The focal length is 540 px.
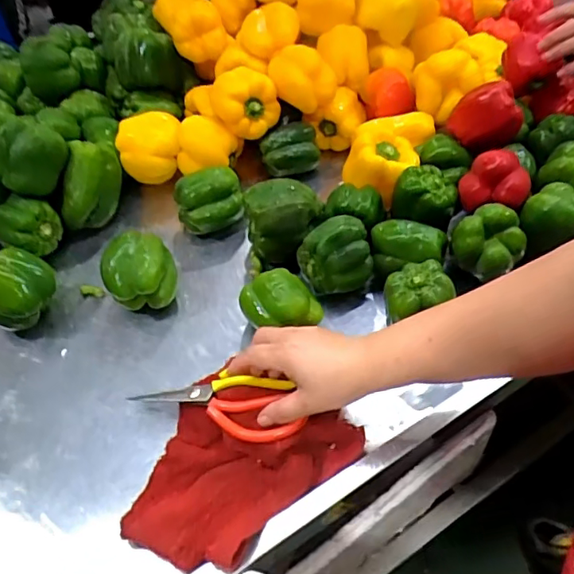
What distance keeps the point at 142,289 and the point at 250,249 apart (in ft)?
0.50

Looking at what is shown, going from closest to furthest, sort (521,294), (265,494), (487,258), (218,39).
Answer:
1. (521,294)
2. (265,494)
3. (487,258)
4. (218,39)

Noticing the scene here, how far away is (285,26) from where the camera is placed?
0.76 m

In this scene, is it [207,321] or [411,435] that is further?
[207,321]

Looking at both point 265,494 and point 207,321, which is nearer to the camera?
point 265,494

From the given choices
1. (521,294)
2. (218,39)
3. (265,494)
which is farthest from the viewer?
(218,39)

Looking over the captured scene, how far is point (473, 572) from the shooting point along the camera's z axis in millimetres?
1133

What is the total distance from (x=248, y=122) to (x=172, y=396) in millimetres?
376

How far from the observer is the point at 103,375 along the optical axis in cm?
60.0

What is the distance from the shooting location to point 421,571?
1.12 m

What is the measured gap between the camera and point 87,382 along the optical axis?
59.6cm

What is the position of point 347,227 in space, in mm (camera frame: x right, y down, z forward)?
(69, -67, 618)

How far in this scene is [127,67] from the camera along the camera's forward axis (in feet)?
2.53

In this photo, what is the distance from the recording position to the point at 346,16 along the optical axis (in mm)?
792

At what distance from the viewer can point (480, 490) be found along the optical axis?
104.0 centimetres

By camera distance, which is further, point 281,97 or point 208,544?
point 281,97

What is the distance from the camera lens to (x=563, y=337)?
16.66 inches

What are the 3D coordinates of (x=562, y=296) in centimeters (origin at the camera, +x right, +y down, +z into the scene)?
(21.0, 0.7, 41.4)

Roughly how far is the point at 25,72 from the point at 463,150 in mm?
616

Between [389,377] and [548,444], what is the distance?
30.90 inches

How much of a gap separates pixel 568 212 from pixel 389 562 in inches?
27.37

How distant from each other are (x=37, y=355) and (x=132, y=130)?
31.3cm

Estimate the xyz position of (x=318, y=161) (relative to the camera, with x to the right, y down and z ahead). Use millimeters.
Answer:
(46, -183, 791)
